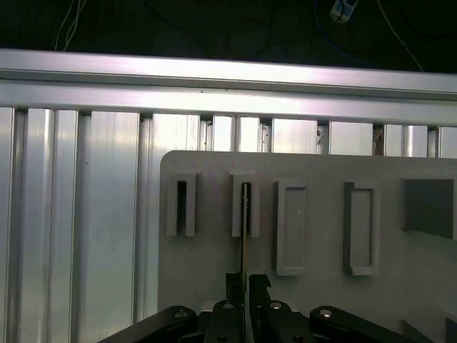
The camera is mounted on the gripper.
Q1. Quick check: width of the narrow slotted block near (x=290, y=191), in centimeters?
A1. 1.7

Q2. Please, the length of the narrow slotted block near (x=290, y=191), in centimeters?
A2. 5.8

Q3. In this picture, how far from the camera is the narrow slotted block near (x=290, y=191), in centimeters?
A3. 17.4

